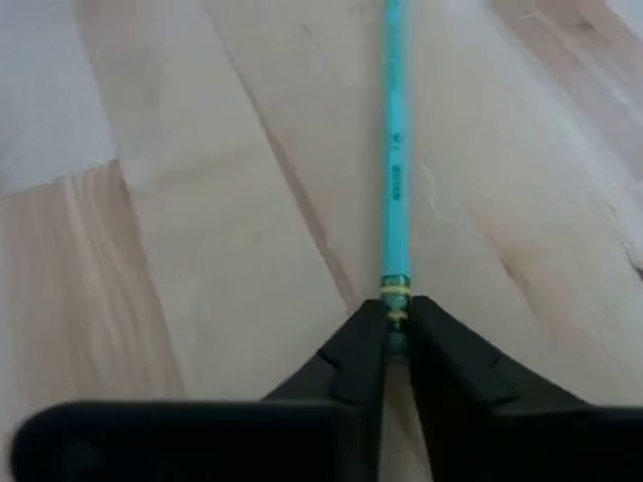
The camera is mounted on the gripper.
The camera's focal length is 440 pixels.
Quick one: the surface at (x=334, y=263) or the surface at (x=369, y=51), which is farther out from the camera? Reply in plain English. In terms of distance to the camera, between the surface at (x=369, y=51) and the surface at (x=334, y=263) the larger belongs to the surface at (x=369, y=51).
Which lies at a shorter distance from the camera: the surface at (x=595, y=245) or the surface at (x=304, y=93)? Reply in plain English. In the comparison between the surface at (x=595, y=245) and the surface at (x=304, y=93), the closer to the camera is the surface at (x=595, y=245).
I want to know how far the surface at (x=169, y=205) is from the camera. Reply in plain English. In this image, the depth of the surface at (x=169, y=205) is roughly 11.1 cm.
Please tell me the depth of the surface at (x=394, y=182) as seen from the camera. Reply in plain English. Relative to the camera, the surface at (x=394, y=182) sits at a depth of 10.4 cm.
what depth is the surface at (x=74, y=232) at
Reply in plain English. Relative to the camera, the surface at (x=74, y=232) sits at a depth of 11.0 cm.
Give me the direct distance from the surface at (x=595, y=245) to the surface at (x=334, y=263). Reply in plain English. The surface at (x=595, y=245) and the surface at (x=334, y=263) are 6.3 cm apart.
Straight-line distance, the surface at (x=394, y=182) to the surface at (x=169, y=205)? Reply in plain English. distance from the surface at (x=394, y=182) to the surface at (x=169, y=205) is roughly 5.6 cm
